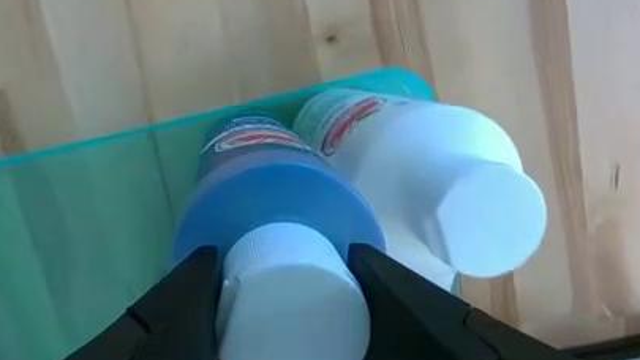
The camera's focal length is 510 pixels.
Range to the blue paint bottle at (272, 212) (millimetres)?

about 111 mm

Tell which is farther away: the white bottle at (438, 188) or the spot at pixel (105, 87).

the spot at pixel (105, 87)

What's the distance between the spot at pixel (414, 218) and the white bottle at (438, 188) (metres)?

about 0.012 m

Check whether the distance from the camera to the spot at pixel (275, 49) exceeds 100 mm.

yep

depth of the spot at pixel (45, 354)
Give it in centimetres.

about 28.3 cm

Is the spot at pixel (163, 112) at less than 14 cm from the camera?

nope

